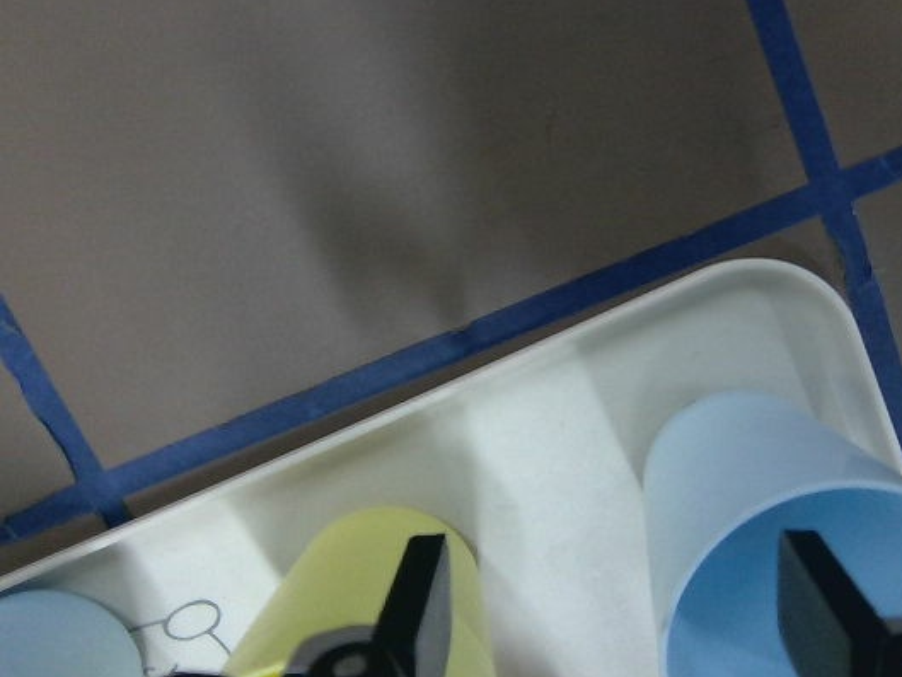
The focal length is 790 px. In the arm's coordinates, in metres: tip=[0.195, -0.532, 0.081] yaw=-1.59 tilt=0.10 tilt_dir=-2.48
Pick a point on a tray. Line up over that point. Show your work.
Tray: at (546, 418)
Going straight down, the gripper lands at: (574, 420)
Gap right in the image: about -0.009 m
Gap up in the image: about 0.001 m
Image right, in the arm's axes = (cos(yaw), sin(yaw)) = (cos(-1.59), sin(-1.59)) = (-0.019, -1.000)
Image up, in the arm's axes = (-sin(yaw), cos(yaw)) = (1.000, -0.019)
Move = gap right * image right + gap up * image up = -0.009 * (-0.019, -1.000) + 0.001 * (1.000, -0.019) = (0.001, 0.009) m
New position = tip + move = (0.195, -0.532) + (0.001, 0.009) = (0.196, -0.523) m
Length of the move = sqrt(0.001^2 + 0.009^2) = 0.009 m
Lined up to begin with (within 0.02 m)? 0.009 < 0.02, so yes
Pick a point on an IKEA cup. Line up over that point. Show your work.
IKEA cup: at (751, 495)
Going straight down, the gripper lands at: (574, 420)
Gap right in the image: about 0.032 m
Gap up in the image: about 0.011 m (measured parallel to the ground, though from here the point appears below the landing spot)
Image right, in the arm's axes = (cos(yaw), sin(yaw)) = (cos(-1.59), sin(-1.59)) = (-0.019, -1.000)
Image up, in the arm's axes = (-sin(yaw), cos(yaw)) = (1.000, -0.019)
Move = gap right * image right + gap up * image up = 0.032 * (-0.019, -1.000) + 0.011 * (1.000, -0.019) = (0.010, -0.032) m
New position = tip + move = (0.195, -0.532) + (0.010, -0.032) = (0.205, -0.564) m
Length of the move = sqrt(0.010^2 + (-0.032)^2) = 0.034 m
Lined up to begin with (within 0.02 m)? 0.034 >= 0.02, so no
